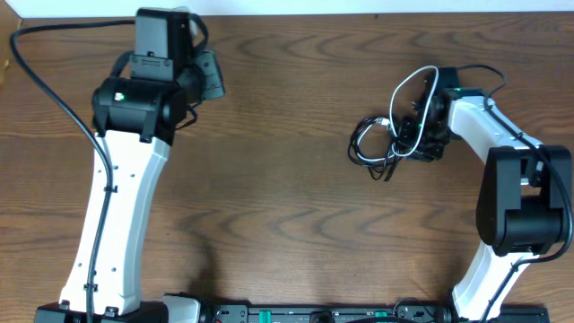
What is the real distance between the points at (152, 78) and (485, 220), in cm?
44.6
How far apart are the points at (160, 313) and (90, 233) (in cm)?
12.8
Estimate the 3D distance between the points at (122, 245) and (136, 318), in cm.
7.3
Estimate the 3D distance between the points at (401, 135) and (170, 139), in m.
0.528
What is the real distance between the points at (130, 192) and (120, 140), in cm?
5.4
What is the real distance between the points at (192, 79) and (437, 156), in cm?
54.2
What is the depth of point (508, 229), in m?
0.495
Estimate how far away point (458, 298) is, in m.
0.667
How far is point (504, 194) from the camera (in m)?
0.492
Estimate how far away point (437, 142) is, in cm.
80.1
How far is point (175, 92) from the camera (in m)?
0.447
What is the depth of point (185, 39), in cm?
48.3
